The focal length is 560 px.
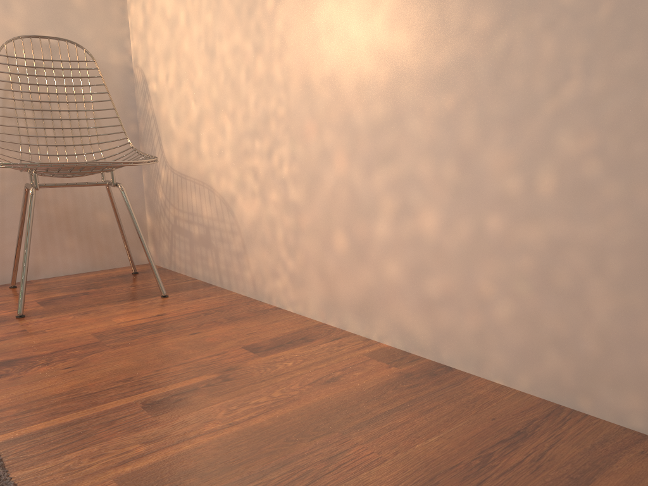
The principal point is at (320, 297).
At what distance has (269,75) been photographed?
164cm

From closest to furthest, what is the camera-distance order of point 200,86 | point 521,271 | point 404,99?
point 521,271
point 404,99
point 200,86

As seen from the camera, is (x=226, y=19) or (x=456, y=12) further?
(x=226, y=19)

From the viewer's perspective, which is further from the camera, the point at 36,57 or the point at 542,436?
the point at 36,57

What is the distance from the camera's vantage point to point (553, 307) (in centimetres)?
109

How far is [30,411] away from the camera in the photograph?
1.11m

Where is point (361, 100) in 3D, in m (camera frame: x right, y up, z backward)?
(0.10, 0.49, -1.38)

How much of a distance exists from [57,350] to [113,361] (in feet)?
0.62

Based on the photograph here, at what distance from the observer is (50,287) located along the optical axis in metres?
2.10

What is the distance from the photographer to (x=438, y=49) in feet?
3.89

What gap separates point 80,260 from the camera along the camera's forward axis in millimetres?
2321

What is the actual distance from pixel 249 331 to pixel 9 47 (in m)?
1.43

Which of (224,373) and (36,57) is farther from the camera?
(36,57)

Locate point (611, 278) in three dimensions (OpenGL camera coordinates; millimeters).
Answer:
(521, 34, -999)

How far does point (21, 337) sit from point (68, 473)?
2.59 feet

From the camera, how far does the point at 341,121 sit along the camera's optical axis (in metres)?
1.45

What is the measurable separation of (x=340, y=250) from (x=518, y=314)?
548 mm

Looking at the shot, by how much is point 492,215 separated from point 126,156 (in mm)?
1736

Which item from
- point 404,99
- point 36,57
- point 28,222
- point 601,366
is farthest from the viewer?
point 36,57

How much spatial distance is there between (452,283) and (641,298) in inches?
15.6

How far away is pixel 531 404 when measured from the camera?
3.68 feet

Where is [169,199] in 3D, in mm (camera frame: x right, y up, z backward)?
(-613, 400, -2272)

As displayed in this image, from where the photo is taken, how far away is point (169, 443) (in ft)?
3.22
